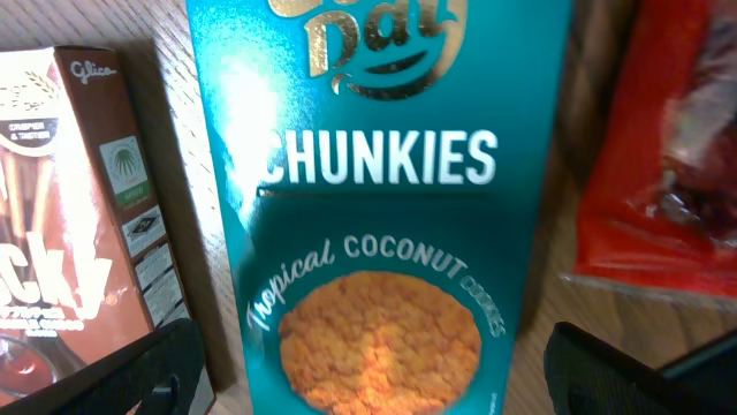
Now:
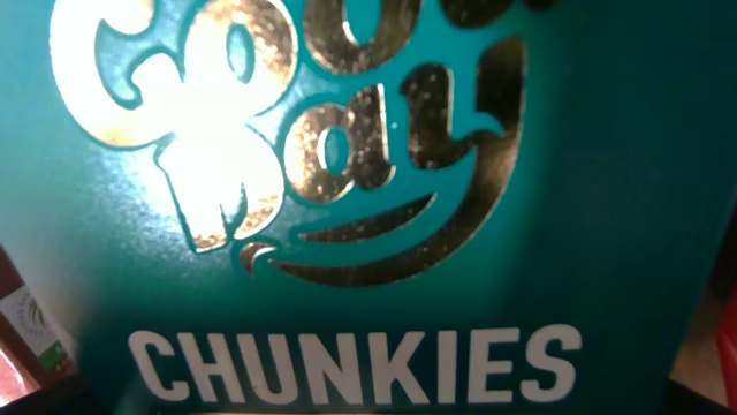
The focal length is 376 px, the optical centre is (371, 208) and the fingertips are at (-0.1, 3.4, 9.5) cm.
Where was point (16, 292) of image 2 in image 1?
[116, 141]
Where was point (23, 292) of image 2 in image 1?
[120, 142]
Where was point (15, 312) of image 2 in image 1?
[108, 158]
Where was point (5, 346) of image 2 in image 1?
[95, 175]
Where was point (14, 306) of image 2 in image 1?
[108, 153]
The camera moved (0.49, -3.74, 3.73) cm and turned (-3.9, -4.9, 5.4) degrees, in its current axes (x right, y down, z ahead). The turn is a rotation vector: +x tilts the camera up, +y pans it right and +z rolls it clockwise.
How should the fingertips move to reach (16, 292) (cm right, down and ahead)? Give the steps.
Same point in image 1: (116, 141)
Lens distortion: small
With the camera's turn undone = (116, 141) rotated by (3.9, 4.9, -5.4) degrees = (152, 141)
Shift in y = 141 - 292 = -151 px
Pixels from centre = 141 - 208 = -67 px
Depth = (focal length * move down - pixels from centre * move ahead) / shift = (376 * (-3.74) - (-67) * 3.73) / (-151) = (-1406.24 - (-249.91)) / (-151) = -1156.33 / (-151) = 7.7 cm
Right of the camera: about -7.4 cm
Down from the camera: about 1.7 cm
From the fingertips = (right, down, depth) - fingertips = (-7.4, 1.7, 7.7) - (-0.1, 3.4, 9.5) = (-7.3, -1.7, -1.8) cm
Between the fingers? no
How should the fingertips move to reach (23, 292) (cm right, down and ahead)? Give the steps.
Same point in image 1: (120, 142)
Lens distortion: small
With the camera's turn undone = (120, 142) rotated by (3.9, 4.9, -5.4) degrees = (156, 141)
Shift in y = 141 - 292 = -151 px
Pixels from centre = 141 - 208 = -67 px
Depth = (focal length * move down - pixels from centre * move ahead) / shift = (376 * (-3.74) - (-67) * 3.73) / (-151) = (-1406.24 - (-249.91)) / (-151) = -1156.33 / (-151) = 7.7 cm
Right of the camera = (x - centre x) * depth / focal length = (23 - 371) * 7.7 / 376 = -7.1 cm
Down from the camera = (y - centre y) * depth / focal length = (292 - 208) * 7.7 / 376 = 1.7 cm
From the fingertips = (right, down, depth) - fingertips = (-7.1, 1.7, 7.7) - (-0.1, 3.4, 9.5) = (-7.0, -1.7, -1.8) cm
Between the fingers? no
